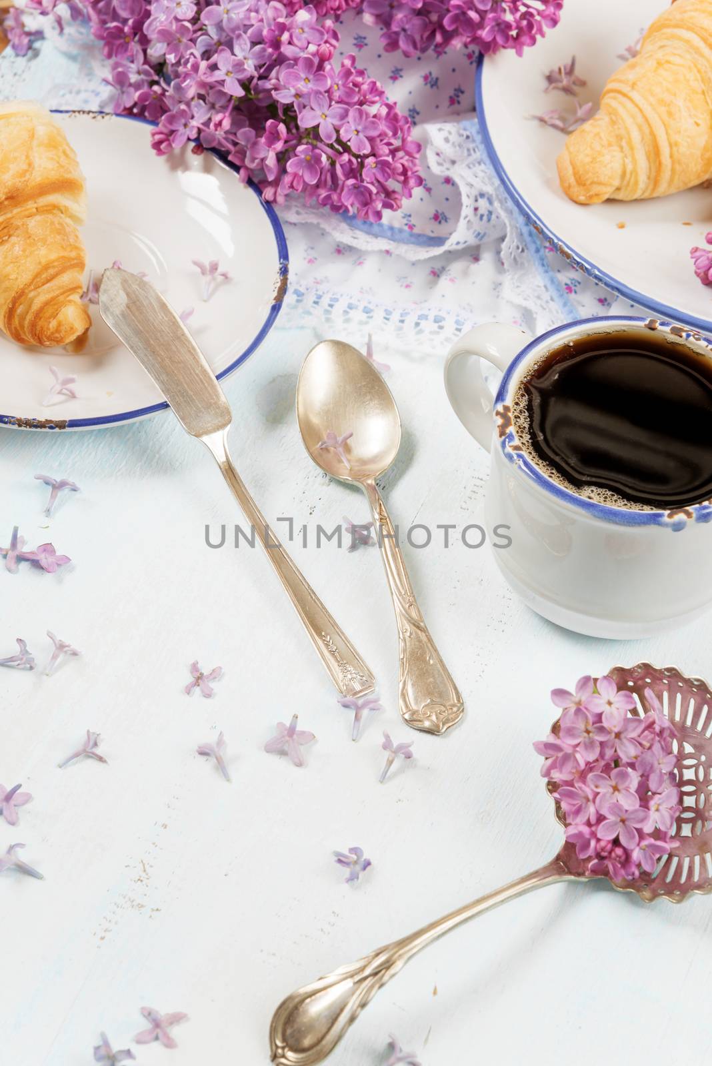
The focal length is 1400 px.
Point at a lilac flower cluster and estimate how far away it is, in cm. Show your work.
Location: (613, 777)
Edges: (589, 677), (635, 879)
Size in pixels = sqrt((635 - 589)**2 + (879 - 677)**2) = 207 px
Physical size ~ 5.5 cm
Depth = focal length * physical size / size in pixels = 1400 * 5.5 / 207 = 37.2 cm
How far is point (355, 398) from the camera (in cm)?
46.4
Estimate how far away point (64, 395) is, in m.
0.464
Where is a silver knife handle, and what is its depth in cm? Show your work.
Location: (299, 587)
Edges: (207, 434), (363, 694)
Size in pixels = sqrt((363 - 207)**2 + (694 - 434)**2) = 303 px
Physical size ~ 9.1 cm
Depth = focal length * physical size / size in pixels = 1400 * 9.1 / 303 = 42.0 cm
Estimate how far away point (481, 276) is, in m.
0.528
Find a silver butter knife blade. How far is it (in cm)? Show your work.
Location: (163, 351)
Edges: (106, 270), (219, 430)
Size in pixels = sqrt((219 - 106)**2 + (430 - 270)**2) = 196 px
Physical size ~ 6.5 cm
Depth = focal length * physical size / size in pixels = 1400 * 6.5 / 196 = 46.4 cm
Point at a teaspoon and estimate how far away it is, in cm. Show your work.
Location: (357, 458)
Edges: (325, 340), (441, 730)
Size in pixels = sqrt((441 - 325)**2 + (730 - 340)**2) = 407 px
Physical size ~ 13.3 cm
Depth = focal length * physical size / size in pixels = 1400 * 13.3 / 407 = 45.7 cm
